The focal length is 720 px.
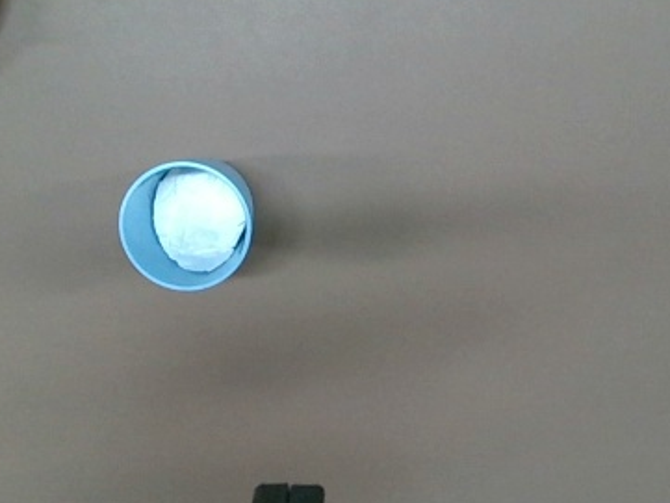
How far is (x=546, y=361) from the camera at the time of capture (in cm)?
56.7

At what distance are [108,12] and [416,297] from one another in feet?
0.992

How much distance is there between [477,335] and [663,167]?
0.185 m

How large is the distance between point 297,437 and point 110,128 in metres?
0.279

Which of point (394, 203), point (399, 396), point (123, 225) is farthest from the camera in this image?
point (399, 396)

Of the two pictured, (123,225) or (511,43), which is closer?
(123,225)

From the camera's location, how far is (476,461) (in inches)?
23.13

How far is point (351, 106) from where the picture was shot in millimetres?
516

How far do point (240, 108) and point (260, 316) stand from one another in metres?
0.157

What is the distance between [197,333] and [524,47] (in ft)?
1.051

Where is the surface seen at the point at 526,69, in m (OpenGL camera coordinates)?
(0.136, 0.129, -0.512)

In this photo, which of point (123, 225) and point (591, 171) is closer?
point (123, 225)

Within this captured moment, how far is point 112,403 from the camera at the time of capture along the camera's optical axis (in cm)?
56.8

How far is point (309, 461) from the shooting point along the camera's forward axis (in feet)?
1.917

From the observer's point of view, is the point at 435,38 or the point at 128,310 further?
the point at 128,310

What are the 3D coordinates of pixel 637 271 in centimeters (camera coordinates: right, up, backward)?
(23.2, -1.6, -55.1)

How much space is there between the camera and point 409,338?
1.837 feet

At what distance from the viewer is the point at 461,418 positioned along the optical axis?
578 mm

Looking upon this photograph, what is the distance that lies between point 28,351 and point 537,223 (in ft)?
1.319

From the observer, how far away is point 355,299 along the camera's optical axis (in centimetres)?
55.1

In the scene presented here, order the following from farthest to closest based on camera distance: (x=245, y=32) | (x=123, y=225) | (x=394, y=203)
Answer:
1. (x=394, y=203)
2. (x=245, y=32)
3. (x=123, y=225)

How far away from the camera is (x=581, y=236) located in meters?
0.543

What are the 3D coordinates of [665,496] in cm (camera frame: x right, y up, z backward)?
(27.8, -20.6, -60.0)
